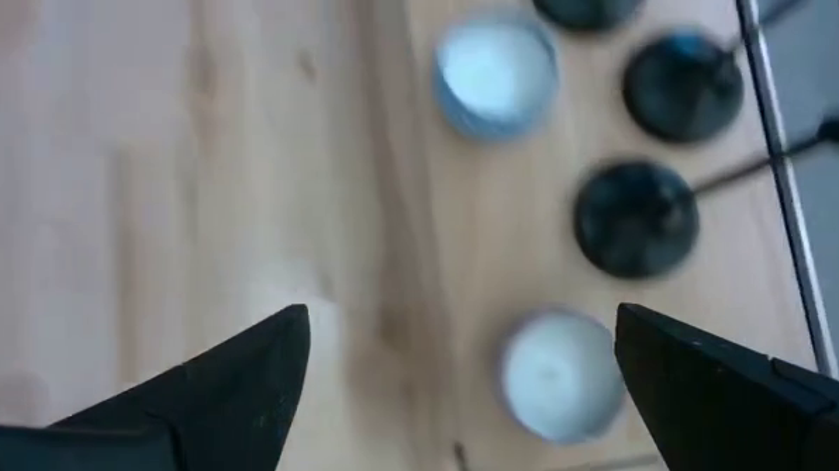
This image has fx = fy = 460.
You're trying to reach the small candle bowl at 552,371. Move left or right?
right
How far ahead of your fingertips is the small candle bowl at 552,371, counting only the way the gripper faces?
96 mm
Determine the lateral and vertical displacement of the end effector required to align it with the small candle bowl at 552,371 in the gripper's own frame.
50 mm right; 79 mm down
